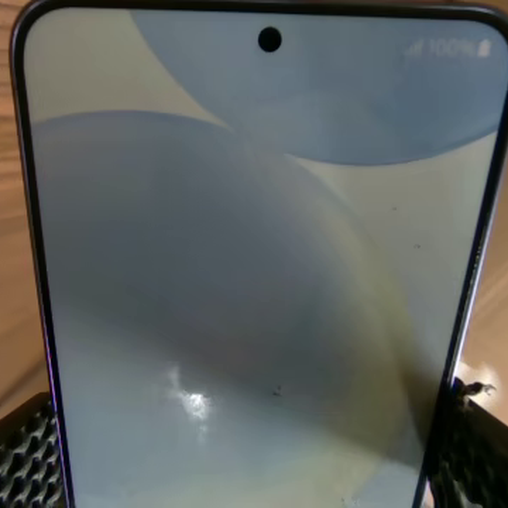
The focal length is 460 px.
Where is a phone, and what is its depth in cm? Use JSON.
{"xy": [263, 140], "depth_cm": 7.0}
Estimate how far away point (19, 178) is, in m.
0.222
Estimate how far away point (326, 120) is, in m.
0.068
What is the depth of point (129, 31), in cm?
6.5
